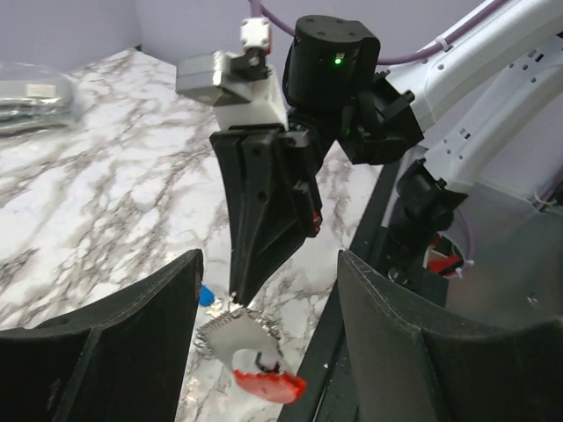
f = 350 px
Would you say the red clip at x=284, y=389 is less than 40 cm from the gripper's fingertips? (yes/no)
Yes
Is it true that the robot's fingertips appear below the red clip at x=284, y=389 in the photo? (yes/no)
No
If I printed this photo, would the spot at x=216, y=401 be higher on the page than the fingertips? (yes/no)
No
